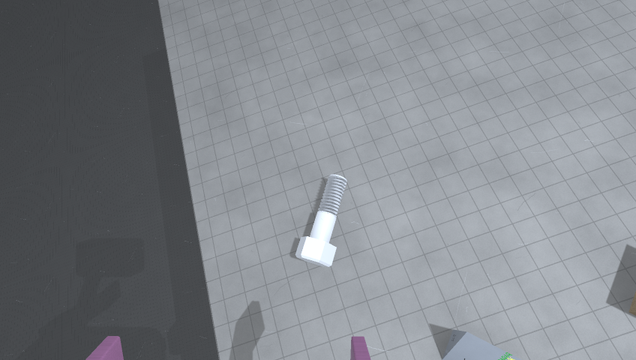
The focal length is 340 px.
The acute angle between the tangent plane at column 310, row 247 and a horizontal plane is 0 deg.
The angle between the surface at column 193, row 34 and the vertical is 90 deg.
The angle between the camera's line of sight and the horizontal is 67 deg.
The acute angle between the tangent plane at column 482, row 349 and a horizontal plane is 60 deg.
